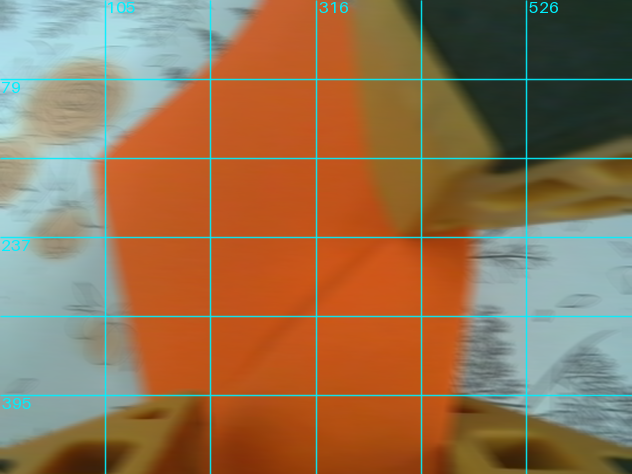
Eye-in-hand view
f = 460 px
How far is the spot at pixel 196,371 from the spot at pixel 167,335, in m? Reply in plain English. Estimated: 0.015m.
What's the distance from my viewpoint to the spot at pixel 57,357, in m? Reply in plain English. It's about 0.136m away.
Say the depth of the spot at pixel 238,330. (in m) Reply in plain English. I'd say 0.112m.
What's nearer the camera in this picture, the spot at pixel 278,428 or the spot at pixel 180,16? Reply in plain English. the spot at pixel 278,428
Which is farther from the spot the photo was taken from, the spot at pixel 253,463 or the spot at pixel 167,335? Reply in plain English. The farther one is the spot at pixel 167,335.
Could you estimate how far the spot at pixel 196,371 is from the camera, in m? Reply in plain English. Depth: 0.115m.
